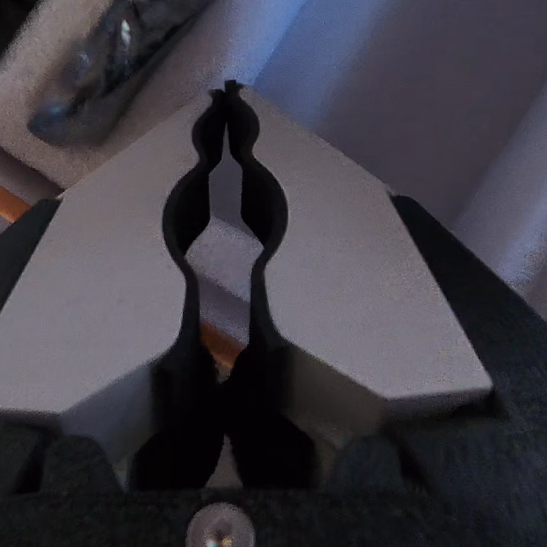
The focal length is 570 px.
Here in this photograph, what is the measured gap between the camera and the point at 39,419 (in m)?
0.067

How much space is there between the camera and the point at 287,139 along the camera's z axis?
109 millimetres

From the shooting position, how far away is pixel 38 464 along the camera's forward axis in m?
0.064

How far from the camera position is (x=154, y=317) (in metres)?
0.077

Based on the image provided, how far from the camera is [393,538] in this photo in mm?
57

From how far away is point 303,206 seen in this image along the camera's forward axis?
3.73 inches

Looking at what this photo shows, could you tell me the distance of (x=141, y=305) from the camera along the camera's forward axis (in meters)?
0.078

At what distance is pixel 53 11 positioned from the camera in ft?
0.479
